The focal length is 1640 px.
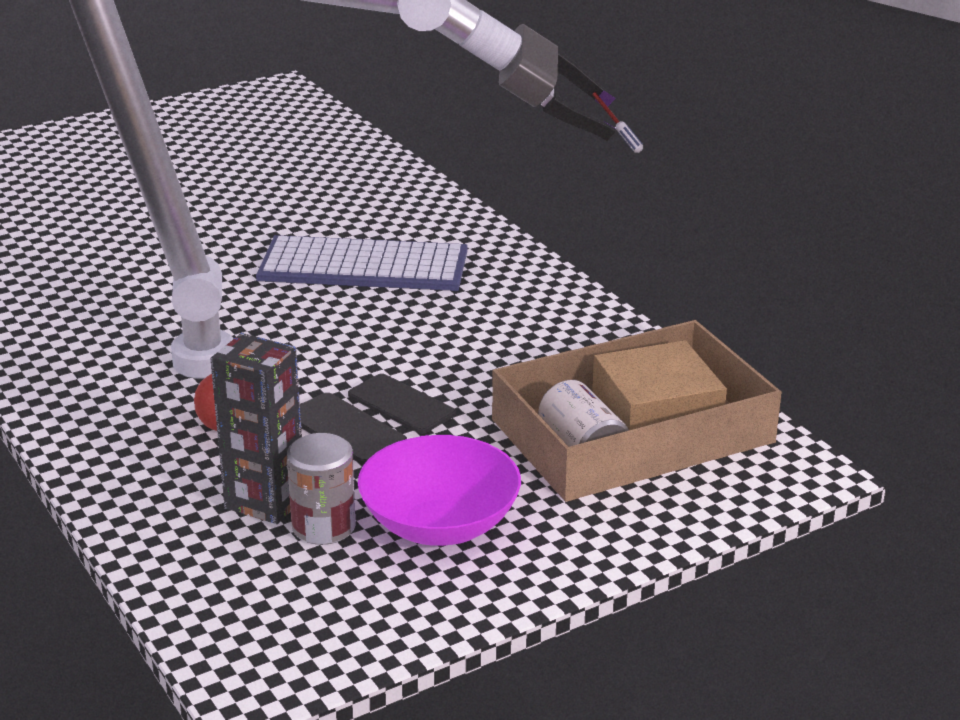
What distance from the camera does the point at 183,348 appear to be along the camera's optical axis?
218.9 centimetres

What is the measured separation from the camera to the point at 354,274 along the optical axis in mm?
2414

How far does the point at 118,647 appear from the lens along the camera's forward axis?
8.882ft

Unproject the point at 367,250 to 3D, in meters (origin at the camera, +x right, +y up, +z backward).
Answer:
(-0.170, 0.166, -2.478)

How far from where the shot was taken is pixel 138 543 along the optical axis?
187.8 centimetres

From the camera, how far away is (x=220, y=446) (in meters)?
1.889

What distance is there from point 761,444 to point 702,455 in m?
0.088

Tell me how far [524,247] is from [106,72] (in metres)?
0.777

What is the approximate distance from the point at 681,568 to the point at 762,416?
0.276 meters

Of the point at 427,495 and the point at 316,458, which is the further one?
the point at 427,495

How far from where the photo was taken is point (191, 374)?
2.183 m

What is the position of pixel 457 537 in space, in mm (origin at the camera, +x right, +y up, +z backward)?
(-25, -198, -1824)

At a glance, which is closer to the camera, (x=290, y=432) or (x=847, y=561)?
(x=290, y=432)

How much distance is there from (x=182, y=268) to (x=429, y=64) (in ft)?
9.937

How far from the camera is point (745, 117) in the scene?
4.675 metres

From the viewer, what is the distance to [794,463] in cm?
202.0

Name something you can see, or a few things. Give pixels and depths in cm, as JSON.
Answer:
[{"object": "box", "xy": [655, 383], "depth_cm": 203.5}, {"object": "phone", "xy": [347, 425], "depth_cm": 207.7}]

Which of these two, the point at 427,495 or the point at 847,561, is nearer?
the point at 427,495
